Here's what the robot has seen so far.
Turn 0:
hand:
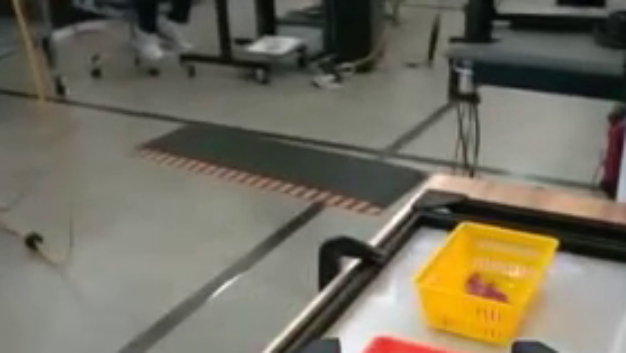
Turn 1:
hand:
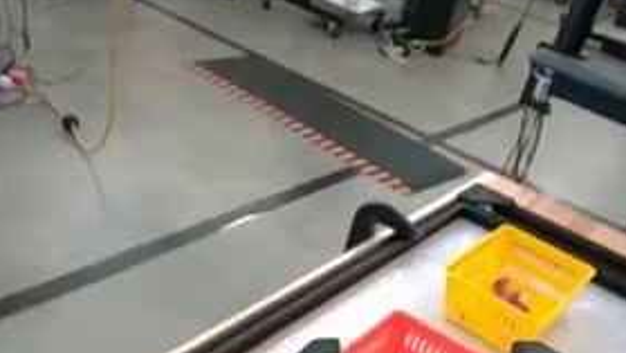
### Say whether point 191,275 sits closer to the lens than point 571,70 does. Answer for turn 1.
Nope.

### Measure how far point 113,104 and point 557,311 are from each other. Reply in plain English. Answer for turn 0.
Straight-line distance, point 113,104 to point 557,311: 400 centimeters.

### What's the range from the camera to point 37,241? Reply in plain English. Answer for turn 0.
The camera sees point 37,241 at a depth of 283 centimeters.

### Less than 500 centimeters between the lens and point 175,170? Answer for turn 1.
Yep.

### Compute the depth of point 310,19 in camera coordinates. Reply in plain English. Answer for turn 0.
Point 310,19 sits 540 centimeters from the camera.

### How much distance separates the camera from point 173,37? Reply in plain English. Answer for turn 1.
The distance from the camera to point 173,37 is 405 centimeters.

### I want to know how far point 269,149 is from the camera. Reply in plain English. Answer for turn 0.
From where the picture was taken, point 269,149 is about 365 centimeters away.

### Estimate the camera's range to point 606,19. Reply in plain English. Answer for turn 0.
Point 606,19 sits 127 centimeters from the camera.

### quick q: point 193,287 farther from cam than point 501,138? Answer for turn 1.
Nope.

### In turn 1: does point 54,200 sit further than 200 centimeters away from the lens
Yep.

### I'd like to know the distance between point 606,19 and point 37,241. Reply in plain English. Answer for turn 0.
Point 37,241 lies at a distance from point 606,19 of about 227 centimeters.

